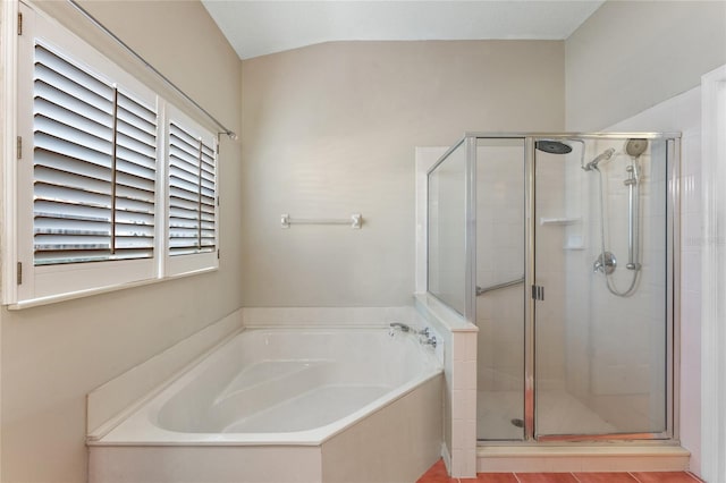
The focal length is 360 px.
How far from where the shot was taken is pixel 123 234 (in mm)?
1450

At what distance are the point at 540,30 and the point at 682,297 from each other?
2065 millimetres

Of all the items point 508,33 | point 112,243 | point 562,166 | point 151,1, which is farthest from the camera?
point 508,33

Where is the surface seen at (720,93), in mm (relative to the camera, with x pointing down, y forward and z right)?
(-669, 1616, 1617)

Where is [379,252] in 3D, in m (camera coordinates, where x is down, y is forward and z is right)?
(0.09, 2.84, 0.13)

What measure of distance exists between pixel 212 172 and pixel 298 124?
84 centimetres

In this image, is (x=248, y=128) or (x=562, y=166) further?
(x=248, y=128)

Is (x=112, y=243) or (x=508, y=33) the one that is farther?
(x=508, y=33)

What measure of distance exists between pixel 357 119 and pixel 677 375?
8.34 feet

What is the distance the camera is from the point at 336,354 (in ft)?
8.85

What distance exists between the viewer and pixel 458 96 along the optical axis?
282 cm

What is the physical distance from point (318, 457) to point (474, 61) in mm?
2868

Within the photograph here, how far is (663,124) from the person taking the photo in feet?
6.30

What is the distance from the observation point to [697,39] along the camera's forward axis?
170cm

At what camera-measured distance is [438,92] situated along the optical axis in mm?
2822

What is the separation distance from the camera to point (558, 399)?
199 centimetres

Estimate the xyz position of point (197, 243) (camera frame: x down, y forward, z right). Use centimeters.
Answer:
(1, 212, -98)

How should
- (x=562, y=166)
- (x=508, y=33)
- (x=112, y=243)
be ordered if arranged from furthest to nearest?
(x=508, y=33) > (x=562, y=166) > (x=112, y=243)

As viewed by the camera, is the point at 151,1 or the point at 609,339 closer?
the point at 151,1

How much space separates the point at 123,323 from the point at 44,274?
0.44 m

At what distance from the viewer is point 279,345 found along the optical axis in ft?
8.84

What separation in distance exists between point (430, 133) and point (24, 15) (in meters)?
2.34

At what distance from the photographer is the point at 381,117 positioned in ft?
9.27
